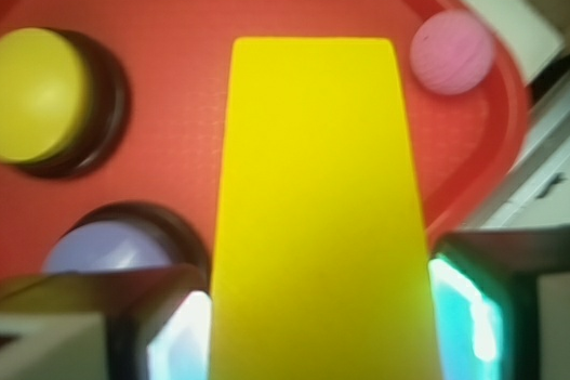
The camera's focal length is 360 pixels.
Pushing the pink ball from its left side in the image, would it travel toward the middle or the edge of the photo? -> The edge.
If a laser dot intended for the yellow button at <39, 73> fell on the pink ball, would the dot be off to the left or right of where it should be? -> Right.
